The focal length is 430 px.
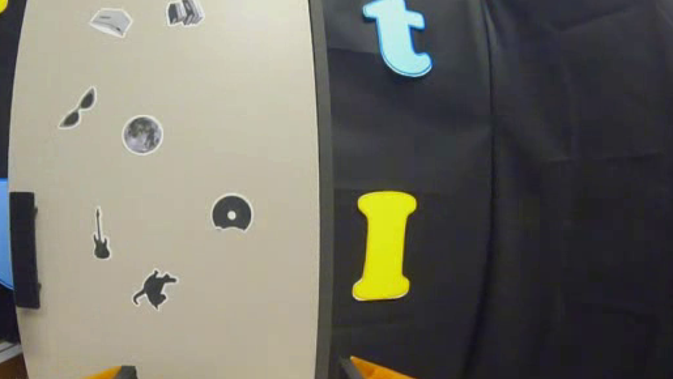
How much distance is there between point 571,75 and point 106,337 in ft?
3.804

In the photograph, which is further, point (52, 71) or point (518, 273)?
point (518, 273)

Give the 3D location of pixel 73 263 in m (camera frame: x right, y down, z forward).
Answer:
(-0.284, 0.097, 0.388)

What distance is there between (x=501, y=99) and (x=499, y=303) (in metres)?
0.680

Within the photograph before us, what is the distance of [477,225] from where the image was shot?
1.212 metres

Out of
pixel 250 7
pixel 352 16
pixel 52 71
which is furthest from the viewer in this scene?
pixel 352 16

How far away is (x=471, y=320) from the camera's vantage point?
1.220 m

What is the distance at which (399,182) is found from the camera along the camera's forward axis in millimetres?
1124

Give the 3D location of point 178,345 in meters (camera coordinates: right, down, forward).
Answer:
(-0.171, 0.207, 0.425)

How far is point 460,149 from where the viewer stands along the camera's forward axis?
1196 mm

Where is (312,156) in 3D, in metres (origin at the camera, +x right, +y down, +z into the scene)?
(-0.026, -0.042, 0.470)

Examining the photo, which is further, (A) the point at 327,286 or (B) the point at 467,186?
(B) the point at 467,186

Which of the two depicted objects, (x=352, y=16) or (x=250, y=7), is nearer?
(x=250, y=7)

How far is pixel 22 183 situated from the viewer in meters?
0.369

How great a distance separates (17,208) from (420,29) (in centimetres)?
114.8

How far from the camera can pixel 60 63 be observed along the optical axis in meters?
0.383

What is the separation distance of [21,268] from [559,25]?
4.216 feet

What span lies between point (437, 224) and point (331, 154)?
764 mm

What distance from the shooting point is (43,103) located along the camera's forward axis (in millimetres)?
377

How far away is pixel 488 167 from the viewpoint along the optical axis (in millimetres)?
1228

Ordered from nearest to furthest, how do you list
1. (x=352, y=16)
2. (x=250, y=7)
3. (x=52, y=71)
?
(x=52, y=71), (x=250, y=7), (x=352, y=16)

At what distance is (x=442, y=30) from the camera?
1.185 m

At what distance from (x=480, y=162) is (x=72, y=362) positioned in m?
1.161
